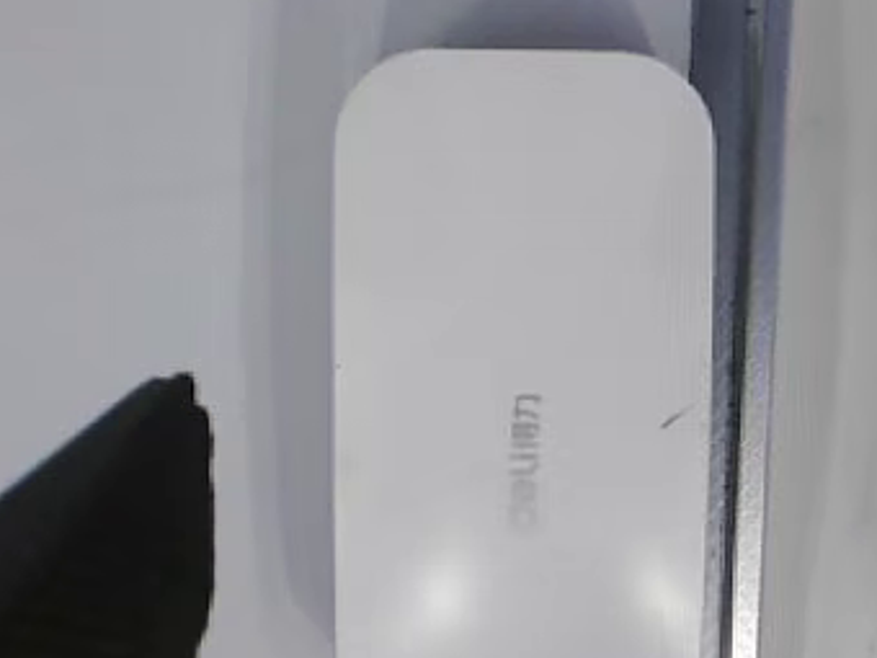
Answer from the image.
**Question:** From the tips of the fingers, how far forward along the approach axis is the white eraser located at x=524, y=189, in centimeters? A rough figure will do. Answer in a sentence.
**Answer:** The along-axis distance from the fingertips to the white eraser located at x=524, y=189 works out to 9 cm.

